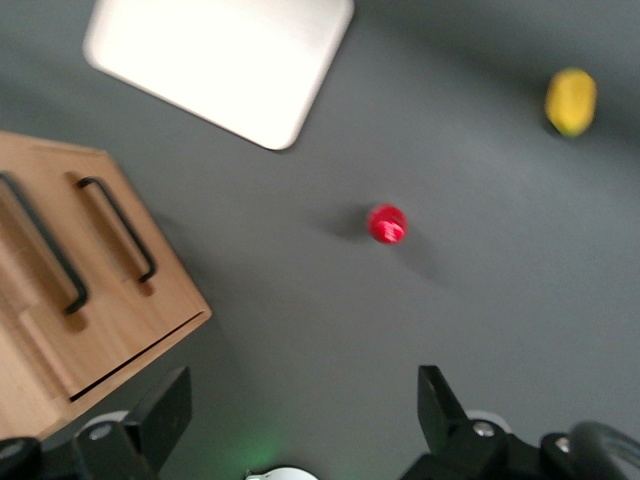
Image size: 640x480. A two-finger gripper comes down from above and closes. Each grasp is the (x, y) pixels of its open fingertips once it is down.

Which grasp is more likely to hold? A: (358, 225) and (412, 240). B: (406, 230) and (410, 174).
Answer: A

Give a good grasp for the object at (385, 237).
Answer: [[361, 231], [414, 221]]

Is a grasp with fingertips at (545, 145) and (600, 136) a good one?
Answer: No

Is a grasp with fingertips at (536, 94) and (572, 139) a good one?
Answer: No

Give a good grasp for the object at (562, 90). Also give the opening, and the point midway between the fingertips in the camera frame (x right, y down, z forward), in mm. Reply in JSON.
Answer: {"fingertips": [[539, 100], [597, 105]], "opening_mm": 81, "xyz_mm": [358, -202, 560]}

